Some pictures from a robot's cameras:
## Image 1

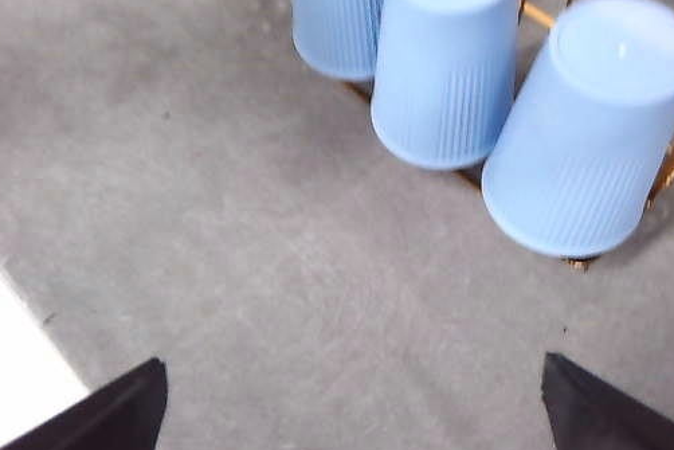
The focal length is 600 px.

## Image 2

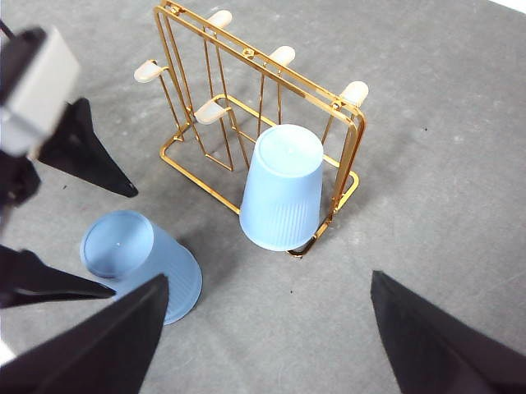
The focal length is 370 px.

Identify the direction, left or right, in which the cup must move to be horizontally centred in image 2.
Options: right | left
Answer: right
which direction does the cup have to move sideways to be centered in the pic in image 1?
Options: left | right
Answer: left
